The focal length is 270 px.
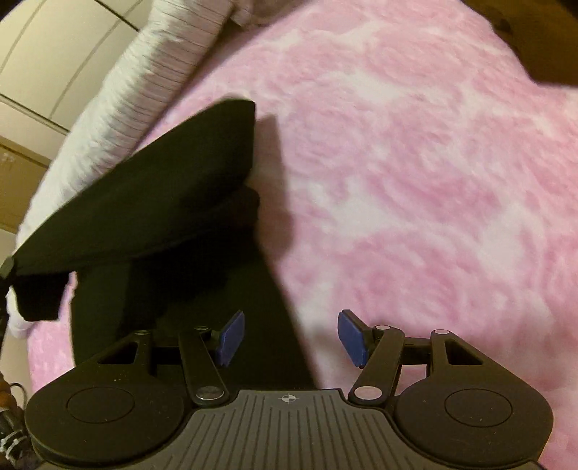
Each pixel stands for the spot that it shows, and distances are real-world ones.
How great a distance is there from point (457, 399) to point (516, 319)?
5.90 inches

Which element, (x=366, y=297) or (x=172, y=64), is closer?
(x=366, y=297)

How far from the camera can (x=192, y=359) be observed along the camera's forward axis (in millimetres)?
73

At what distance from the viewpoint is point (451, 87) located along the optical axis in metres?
0.199

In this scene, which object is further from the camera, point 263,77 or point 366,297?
point 263,77

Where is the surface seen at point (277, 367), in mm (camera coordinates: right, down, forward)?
(-11, 99, 213)

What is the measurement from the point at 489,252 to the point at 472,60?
0.219 m

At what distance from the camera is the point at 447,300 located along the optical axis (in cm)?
16.9

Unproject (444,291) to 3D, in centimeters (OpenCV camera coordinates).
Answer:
(11.3, 3.0, 17.2)

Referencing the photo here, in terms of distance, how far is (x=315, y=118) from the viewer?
0.885ft

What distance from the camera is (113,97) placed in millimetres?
390

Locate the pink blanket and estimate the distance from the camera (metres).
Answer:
(415, 174), 0.204 metres

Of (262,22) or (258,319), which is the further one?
(262,22)

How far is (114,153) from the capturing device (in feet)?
1.523

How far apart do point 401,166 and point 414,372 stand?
0.165 metres

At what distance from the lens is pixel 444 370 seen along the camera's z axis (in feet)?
0.202

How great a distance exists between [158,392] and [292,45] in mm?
445

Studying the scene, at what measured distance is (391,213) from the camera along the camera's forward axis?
208 millimetres
